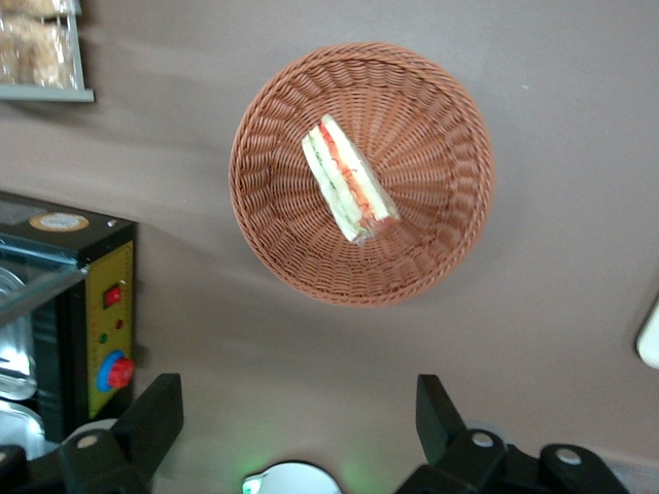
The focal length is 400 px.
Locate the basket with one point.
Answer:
(437, 153)

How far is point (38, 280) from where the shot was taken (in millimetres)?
403

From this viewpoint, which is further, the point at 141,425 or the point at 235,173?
the point at 235,173

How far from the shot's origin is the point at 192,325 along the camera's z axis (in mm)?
597

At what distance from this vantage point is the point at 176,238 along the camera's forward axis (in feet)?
1.805

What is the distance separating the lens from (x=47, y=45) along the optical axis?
17.08 inches

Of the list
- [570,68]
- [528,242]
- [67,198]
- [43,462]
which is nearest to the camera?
[43,462]

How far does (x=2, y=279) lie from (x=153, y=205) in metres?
0.186

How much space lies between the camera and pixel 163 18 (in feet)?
1.491

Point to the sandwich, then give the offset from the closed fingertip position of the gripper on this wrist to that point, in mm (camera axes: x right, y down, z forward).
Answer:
(348, 186), offset (28, -118, 235)

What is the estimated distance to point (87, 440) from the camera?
0.339 feet

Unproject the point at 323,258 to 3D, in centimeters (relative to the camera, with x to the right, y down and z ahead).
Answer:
(-1.1, 0.9, 52.3)

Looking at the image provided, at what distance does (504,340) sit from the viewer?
55.2cm

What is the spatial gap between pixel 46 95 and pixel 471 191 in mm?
477

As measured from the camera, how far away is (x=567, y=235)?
1.617 ft

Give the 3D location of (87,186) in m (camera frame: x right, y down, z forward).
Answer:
(-0.332, -0.089, 0.537)

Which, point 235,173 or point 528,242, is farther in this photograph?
point 528,242

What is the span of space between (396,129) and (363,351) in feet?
1.029

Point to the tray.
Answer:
[651, 338]

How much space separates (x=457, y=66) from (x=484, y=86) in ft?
0.125
